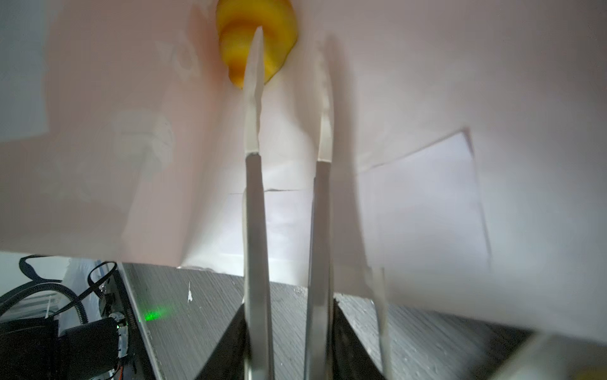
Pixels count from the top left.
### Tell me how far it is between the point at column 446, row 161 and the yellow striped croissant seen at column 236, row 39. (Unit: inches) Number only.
5.5

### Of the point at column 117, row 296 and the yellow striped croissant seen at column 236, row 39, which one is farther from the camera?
point at column 117, row 296

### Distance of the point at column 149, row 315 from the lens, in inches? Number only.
11.3

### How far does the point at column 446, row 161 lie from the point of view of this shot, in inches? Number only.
3.6

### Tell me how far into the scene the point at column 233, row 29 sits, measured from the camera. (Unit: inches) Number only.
5.5

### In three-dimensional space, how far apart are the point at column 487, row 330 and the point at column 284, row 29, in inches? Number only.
7.7

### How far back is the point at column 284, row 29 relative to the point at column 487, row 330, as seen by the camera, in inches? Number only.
1.3

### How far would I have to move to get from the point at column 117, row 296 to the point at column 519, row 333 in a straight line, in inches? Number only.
17.1

